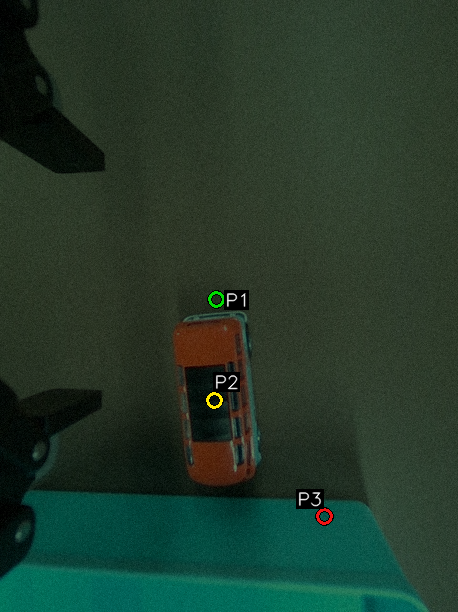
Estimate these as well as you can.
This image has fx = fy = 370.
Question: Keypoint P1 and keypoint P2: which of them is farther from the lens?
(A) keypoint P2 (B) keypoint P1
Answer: B

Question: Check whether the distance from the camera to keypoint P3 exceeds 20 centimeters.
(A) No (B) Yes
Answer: B

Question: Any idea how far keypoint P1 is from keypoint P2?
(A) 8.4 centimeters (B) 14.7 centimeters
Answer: A

